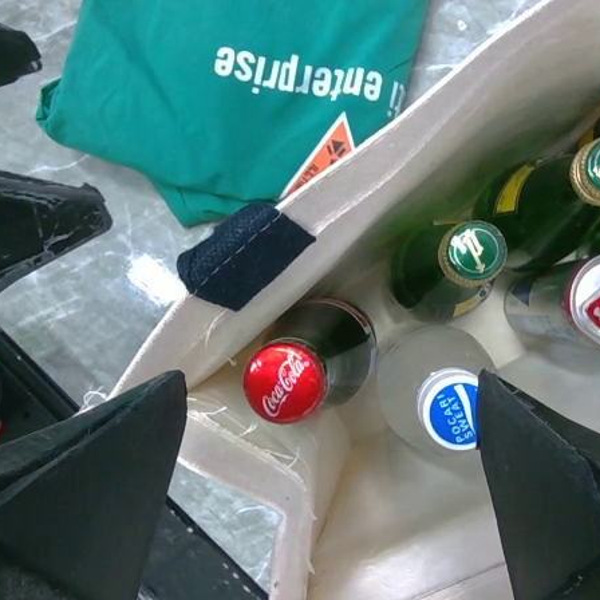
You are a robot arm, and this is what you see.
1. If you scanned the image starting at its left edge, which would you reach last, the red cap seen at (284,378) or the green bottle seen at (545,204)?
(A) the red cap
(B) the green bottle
B
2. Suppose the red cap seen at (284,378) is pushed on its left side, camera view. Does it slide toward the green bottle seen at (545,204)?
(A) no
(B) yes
B
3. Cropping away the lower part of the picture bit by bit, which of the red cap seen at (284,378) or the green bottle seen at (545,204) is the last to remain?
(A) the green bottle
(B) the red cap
A
